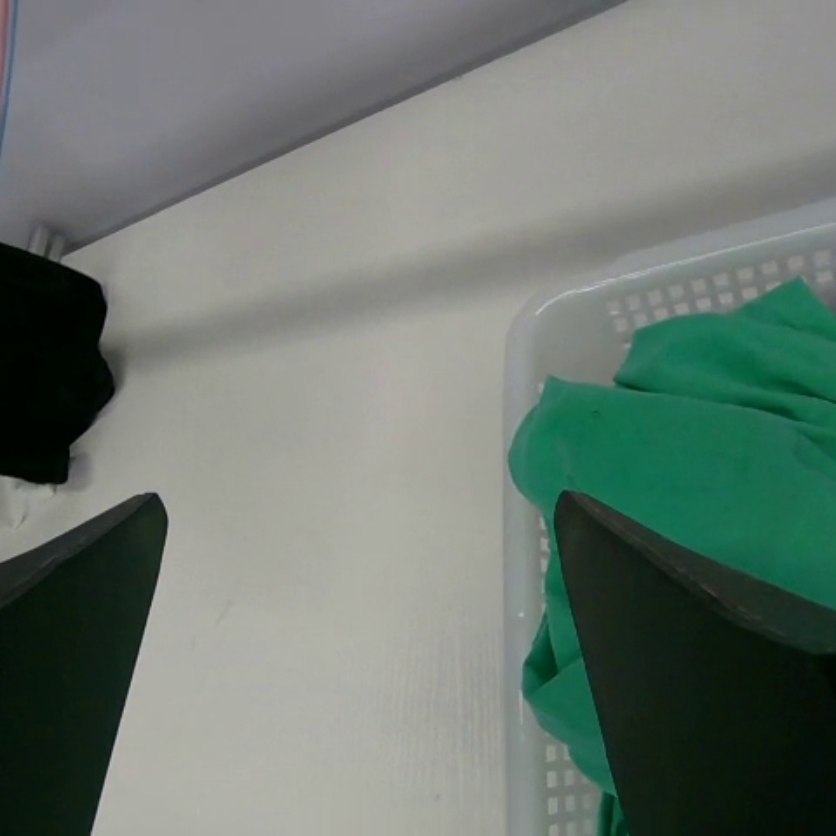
If air were blown at the green cloth located at [746, 436] from the photo's middle outward, which way would the green cloth located at [746, 436] be pushed, right or left?
Right
Turn this picture through a half turn: is the green cloth located at [746, 436] then on the right or left of it?
Left
